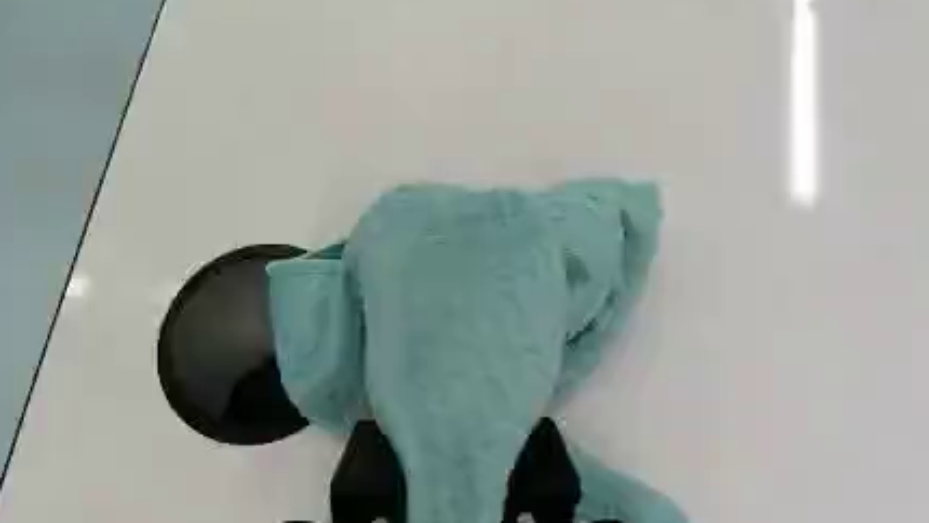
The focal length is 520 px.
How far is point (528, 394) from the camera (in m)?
0.13
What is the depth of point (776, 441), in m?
0.20
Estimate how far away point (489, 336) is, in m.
0.13
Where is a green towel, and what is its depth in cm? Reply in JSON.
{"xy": [463, 307], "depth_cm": 13.2}
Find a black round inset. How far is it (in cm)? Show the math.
Position in the image: (219, 372)
Edges: (230, 254), (232, 444)
Size in pixels = √((232 - 230)² + (444 - 254)²) = 190 px
Actual size ≈ 8.5 cm
Depth = focal length × actual size / size in pixels = 520 × 8.5 / 190 = 23.3 cm
